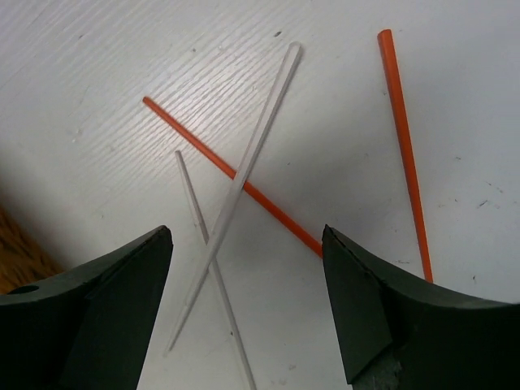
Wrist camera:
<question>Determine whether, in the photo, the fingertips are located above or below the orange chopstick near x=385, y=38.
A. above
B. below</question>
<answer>B</answer>
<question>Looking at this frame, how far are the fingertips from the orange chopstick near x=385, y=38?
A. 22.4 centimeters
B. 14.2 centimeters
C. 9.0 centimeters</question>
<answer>B</answer>
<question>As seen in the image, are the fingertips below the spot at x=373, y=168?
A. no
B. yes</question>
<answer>B</answer>
